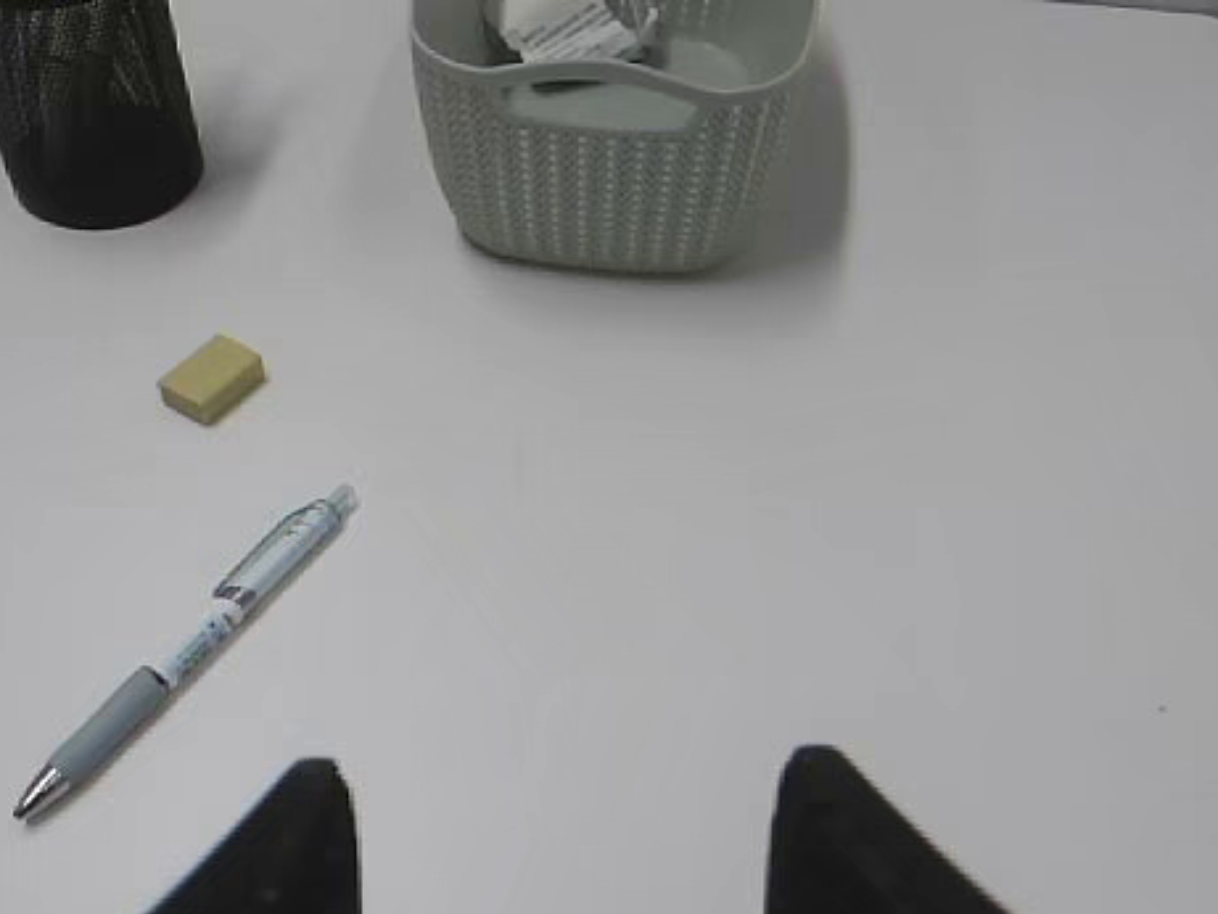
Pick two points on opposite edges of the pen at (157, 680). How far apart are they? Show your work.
Actual size ≈ 14.7 cm
Edges: (20, 820), (348, 487)
Size in the image = sqrt((348 - 20)^2 + (820 - 487)^2) = 467 px
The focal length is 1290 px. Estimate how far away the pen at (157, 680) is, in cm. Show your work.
Depth = focal length * actual size / size in the image = 1290 * 14.7 / 467 = 40.6 cm
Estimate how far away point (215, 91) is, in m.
0.59
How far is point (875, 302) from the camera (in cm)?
51.2
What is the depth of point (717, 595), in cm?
42.4
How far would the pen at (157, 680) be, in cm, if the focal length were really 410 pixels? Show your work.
Depth = focal length * actual size / size in the image = 410 * 14.7 / 467 = 12.9 cm
